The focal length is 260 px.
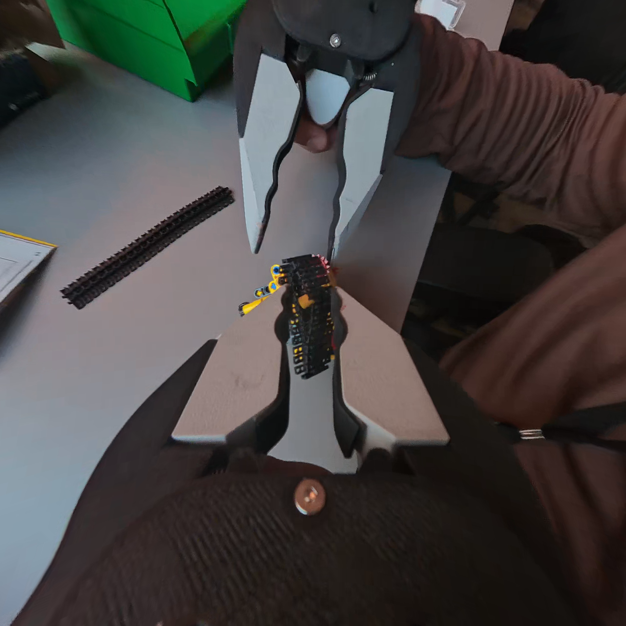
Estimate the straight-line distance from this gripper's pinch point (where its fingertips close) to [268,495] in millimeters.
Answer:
114

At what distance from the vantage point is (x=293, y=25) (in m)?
0.13

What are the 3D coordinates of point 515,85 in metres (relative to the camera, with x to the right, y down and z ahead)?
(0.185, -0.207, 0.240)

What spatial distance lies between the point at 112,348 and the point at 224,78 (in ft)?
1.00

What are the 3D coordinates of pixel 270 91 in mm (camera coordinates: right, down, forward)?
(-23, -118, 140)

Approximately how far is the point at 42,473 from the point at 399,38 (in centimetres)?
32.7

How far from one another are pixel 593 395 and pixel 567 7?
103.3cm

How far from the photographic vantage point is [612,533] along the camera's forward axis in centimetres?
15.4

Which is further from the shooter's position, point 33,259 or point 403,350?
point 33,259

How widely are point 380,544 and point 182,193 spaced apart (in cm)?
28.0

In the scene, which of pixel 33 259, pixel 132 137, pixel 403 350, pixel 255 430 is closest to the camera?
pixel 255 430

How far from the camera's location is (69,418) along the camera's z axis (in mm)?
178

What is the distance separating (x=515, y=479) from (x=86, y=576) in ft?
0.26

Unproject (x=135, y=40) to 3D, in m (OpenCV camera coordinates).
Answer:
(-0.157, -0.242, 0.233)

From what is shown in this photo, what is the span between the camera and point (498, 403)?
0.767ft

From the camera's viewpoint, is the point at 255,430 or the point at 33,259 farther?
the point at 33,259

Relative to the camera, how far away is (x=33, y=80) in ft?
0.76

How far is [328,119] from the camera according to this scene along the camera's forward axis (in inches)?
6.78

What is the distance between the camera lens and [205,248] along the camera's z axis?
230mm

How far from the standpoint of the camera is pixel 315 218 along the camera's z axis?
0.840 feet

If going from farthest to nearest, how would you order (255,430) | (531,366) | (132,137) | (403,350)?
1. (132,137)
2. (531,366)
3. (403,350)
4. (255,430)

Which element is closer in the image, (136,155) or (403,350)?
(403,350)

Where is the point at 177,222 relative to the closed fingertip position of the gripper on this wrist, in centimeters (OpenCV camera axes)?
(-11.8, -6.4, 7.7)

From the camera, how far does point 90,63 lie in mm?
267

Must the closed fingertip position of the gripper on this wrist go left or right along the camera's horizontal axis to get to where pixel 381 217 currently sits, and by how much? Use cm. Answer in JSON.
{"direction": "right", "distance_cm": 7.0}

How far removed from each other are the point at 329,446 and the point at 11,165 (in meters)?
0.35

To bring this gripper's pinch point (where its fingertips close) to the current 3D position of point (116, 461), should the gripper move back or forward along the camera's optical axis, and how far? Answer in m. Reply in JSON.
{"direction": "back", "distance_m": 0.093}
